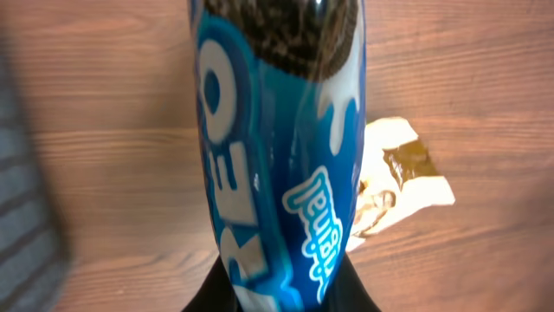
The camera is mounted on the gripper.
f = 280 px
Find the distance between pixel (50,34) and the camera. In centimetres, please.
Its depth is about 30.1 cm.
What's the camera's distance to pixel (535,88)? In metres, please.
Somewhere near 0.381 m.
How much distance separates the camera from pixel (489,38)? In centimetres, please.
That's 36.0 cm.
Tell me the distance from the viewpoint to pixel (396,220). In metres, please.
I'd say 0.389 m.
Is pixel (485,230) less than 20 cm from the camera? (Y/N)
N
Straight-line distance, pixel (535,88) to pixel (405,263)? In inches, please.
I get 11.8 in.
